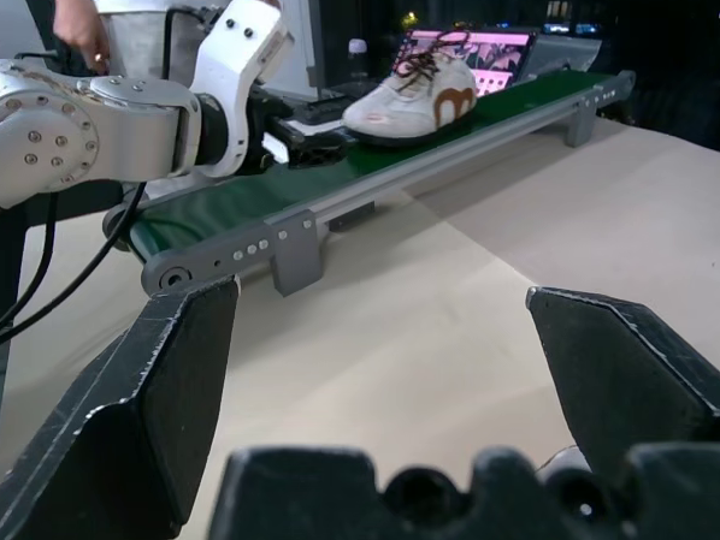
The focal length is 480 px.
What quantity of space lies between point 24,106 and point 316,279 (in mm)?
230

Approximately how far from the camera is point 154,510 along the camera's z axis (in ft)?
0.21

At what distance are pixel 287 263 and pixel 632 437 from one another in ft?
1.03

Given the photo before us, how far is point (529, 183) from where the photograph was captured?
53.7 cm

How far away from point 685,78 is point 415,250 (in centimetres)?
86.0

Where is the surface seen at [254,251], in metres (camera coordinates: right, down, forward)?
(-0.075, -0.013, 0.340)

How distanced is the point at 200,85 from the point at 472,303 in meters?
0.25

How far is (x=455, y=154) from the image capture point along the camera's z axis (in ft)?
1.52

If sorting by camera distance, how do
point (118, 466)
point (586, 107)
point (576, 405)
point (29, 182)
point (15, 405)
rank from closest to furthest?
point (118, 466)
point (576, 405)
point (29, 182)
point (15, 405)
point (586, 107)

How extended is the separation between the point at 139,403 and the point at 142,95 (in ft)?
0.88

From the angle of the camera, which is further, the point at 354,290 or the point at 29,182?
the point at 354,290

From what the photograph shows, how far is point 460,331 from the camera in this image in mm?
346

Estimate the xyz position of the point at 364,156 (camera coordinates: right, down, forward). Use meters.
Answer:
(0.004, -0.105, 0.440)

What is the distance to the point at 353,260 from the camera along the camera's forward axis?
1.407 ft

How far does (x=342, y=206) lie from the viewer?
390 millimetres

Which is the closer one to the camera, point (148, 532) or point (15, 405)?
point (148, 532)

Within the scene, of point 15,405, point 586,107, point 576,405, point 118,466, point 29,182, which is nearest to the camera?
point 118,466

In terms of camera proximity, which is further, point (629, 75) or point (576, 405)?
point (629, 75)

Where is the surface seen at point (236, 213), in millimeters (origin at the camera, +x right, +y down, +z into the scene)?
(-93, -43, 360)

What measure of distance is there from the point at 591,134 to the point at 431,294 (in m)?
0.40

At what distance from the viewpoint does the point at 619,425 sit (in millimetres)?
74

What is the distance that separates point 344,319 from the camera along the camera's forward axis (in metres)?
0.37

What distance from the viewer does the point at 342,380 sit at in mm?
317
